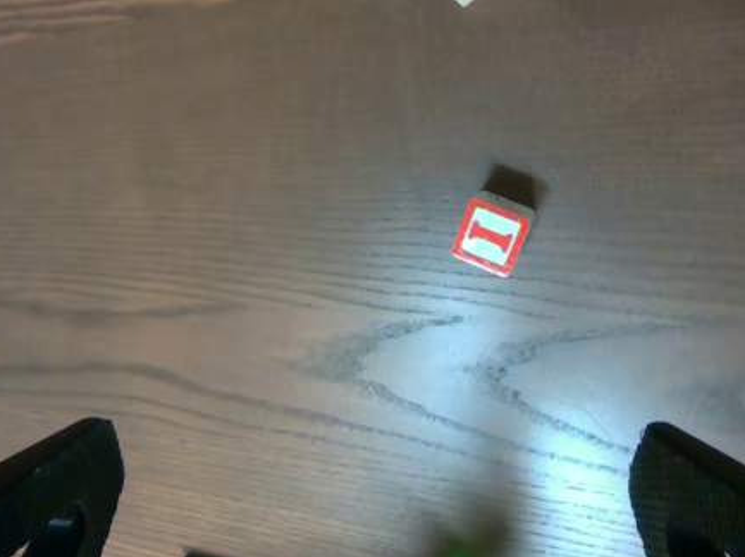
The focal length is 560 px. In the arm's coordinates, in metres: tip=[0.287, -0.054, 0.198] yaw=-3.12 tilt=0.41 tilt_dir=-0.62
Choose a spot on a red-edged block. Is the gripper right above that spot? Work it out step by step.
Red-edged block: pixel (494, 229)
Spot straight below the gripper: (493, 249)
Offset right in the image ≈ 0.000 m
Offset up in the image ≈ 0.010 m
Image right, in the arm's axes = (cos(yaw), sin(yaw)) = (cos(-3.12), sin(-3.12)) = (-1.000, -0.022)
Image up, in the arm's axes = (-sin(yaw), cos(yaw)) = (0.022, -1.000)
Move = offset right * image right + offset up * image up = 0.000 * (-1.000, -0.022) + 0.010 * (0.022, -1.000) = (0.000, -0.010) m
New position = tip + move = (0.287, -0.054) + (0.000, -0.010) = (0.287, -0.064) m
Length of the move = sqrt(0.000^2 + (-0.010)^2) = 0.010 m
Lined up (within 0.02 m)? 0.010 < 0.02, so yes
